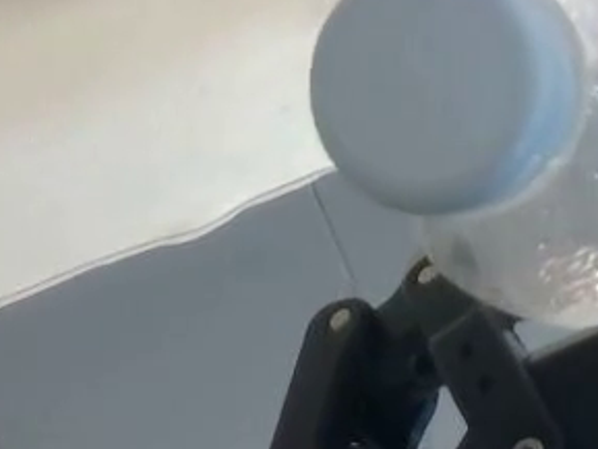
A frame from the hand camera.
depth reading for the surface at (327, 232) (centimetres) ... 131.8
which farther the surface at (280, 358) or the surface at (174, 201) ... surface at (280, 358)
depth of the surface at (150, 104) (centimetres) ... 35.4
the surface at (129, 205)/the surface at (143, 280) farther from lens ... surface at (143, 280)
measured depth of the surface at (100, 216) (centimetres) ... 52.9
